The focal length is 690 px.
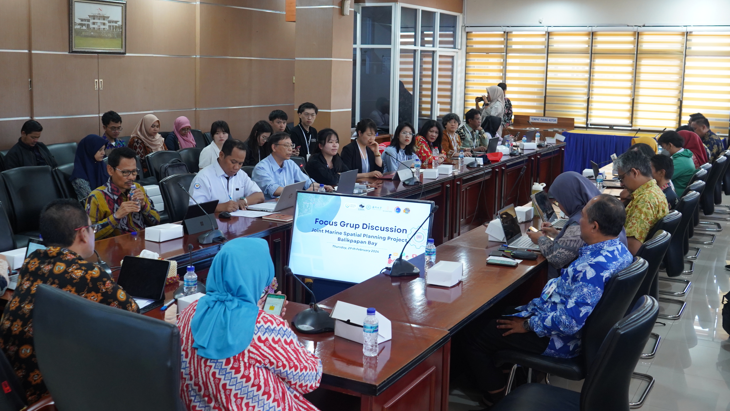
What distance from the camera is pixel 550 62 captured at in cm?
1276

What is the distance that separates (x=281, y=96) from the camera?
10376 mm

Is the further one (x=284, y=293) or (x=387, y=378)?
(x=284, y=293)

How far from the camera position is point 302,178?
5.69 metres

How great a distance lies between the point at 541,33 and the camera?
12.7 metres

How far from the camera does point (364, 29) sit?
11.2 metres

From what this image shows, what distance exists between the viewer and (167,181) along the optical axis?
472cm

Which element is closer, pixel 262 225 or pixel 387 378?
pixel 387 378

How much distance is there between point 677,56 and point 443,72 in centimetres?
400

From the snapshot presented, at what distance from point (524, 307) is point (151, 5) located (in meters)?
6.43

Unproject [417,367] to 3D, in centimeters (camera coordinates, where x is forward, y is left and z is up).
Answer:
(249, -19, -58)

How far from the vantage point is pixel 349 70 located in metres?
9.41

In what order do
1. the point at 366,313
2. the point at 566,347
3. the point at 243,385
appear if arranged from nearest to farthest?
1. the point at 243,385
2. the point at 366,313
3. the point at 566,347

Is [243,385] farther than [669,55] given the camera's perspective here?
No

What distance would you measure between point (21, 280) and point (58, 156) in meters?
4.93

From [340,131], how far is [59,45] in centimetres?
379

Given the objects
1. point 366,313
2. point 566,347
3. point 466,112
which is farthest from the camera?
point 466,112

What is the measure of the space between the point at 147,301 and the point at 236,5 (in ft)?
23.3

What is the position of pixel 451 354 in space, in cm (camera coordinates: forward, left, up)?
(380, -47, -81)

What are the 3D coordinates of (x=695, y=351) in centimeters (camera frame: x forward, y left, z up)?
(447, -211, -93)

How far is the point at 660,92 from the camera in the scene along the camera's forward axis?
39.2 ft

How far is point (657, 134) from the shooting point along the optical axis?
11.7 meters

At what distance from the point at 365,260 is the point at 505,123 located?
9.14 m
